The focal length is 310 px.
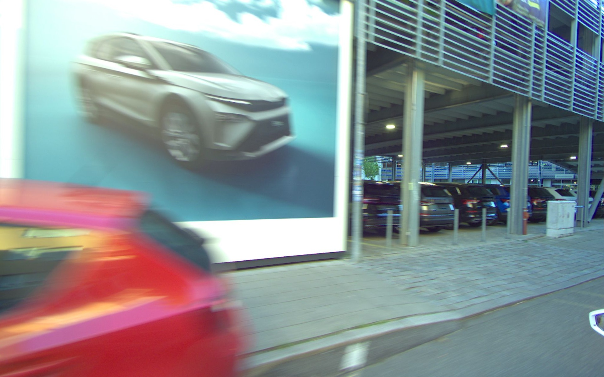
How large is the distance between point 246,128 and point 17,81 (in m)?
2.83

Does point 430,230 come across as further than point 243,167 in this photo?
Yes

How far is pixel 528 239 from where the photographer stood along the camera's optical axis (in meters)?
9.11

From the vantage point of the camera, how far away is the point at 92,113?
397cm

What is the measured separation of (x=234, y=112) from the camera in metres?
4.93

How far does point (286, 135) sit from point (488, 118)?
15050 mm

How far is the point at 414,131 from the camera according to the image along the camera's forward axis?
302 inches

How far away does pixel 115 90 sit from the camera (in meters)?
4.14

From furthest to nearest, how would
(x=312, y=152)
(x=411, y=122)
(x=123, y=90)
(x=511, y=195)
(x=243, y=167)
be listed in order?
(x=511, y=195) > (x=411, y=122) > (x=312, y=152) > (x=243, y=167) > (x=123, y=90)

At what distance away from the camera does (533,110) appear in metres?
14.3

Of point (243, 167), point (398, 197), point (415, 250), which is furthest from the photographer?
point (398, 197)

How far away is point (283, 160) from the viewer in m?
5.42

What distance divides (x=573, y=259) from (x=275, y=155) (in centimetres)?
701

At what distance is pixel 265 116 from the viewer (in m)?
5.23

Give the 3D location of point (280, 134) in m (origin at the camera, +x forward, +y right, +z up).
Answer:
(5.34, -0.42, 0.93)

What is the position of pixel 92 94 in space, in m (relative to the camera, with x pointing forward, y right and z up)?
(3.97, -2.72, 1.18)

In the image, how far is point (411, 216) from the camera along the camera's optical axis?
7651mm

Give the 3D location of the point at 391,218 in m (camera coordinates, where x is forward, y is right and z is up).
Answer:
(8.44, 2.37, -0.74)

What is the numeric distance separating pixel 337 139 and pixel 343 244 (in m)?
2.14

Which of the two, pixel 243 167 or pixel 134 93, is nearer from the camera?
pixel 134 93

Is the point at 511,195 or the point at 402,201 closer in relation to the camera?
the point at 402,201

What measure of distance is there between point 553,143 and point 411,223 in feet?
71.7

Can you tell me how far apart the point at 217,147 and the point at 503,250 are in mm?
7094
